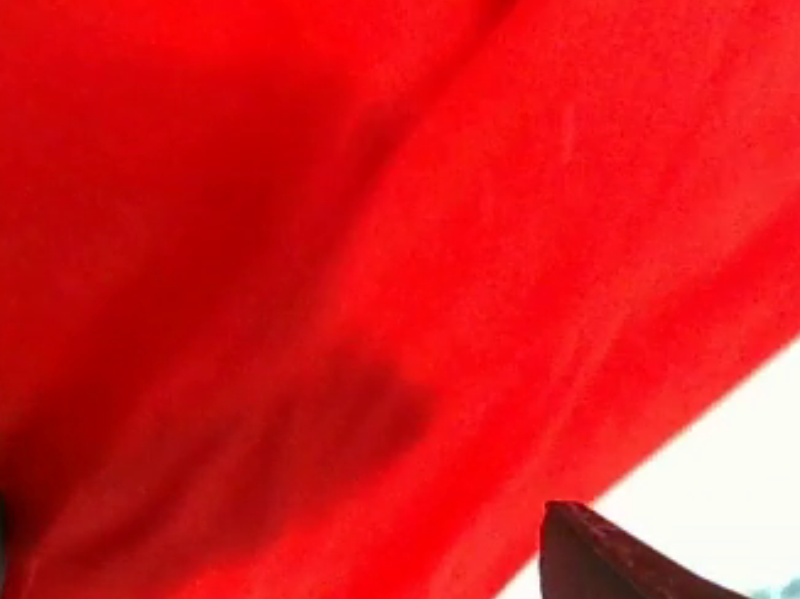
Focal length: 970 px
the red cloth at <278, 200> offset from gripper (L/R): right by 0.2 cm
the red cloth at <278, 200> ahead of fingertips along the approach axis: 2.4 cm
